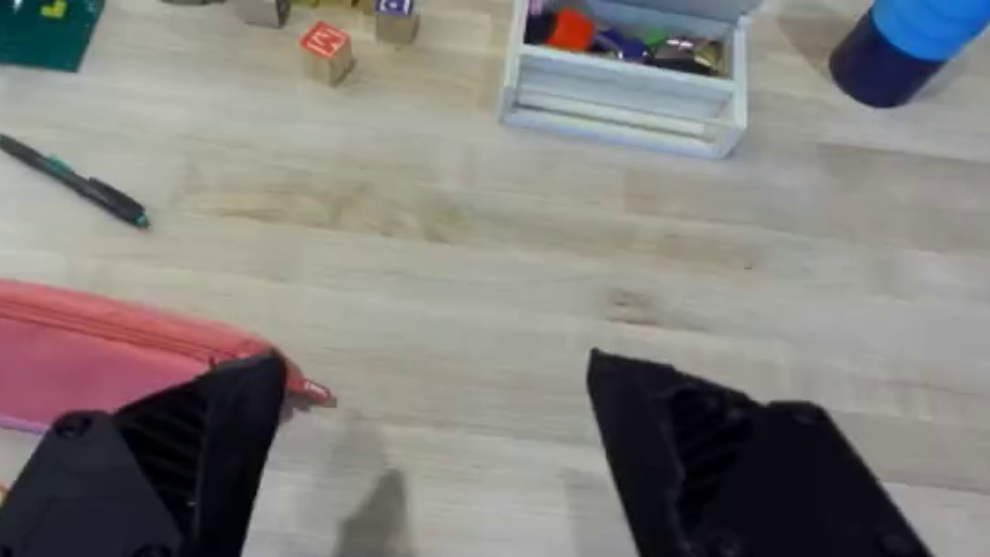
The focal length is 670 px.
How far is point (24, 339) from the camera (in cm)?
35.5
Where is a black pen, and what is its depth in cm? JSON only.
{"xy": [90, 188], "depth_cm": 47.6}
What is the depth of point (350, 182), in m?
0.501
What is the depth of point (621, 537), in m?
0.416
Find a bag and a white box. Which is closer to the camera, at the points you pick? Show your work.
Bag: pixel (26, 352), depth ≈ 35.7 cm
White box: pixel (575, 93), depth ≈ 52.8 cm
Compare the depths: 35.7 < 52.8
Closer to the camera: bag
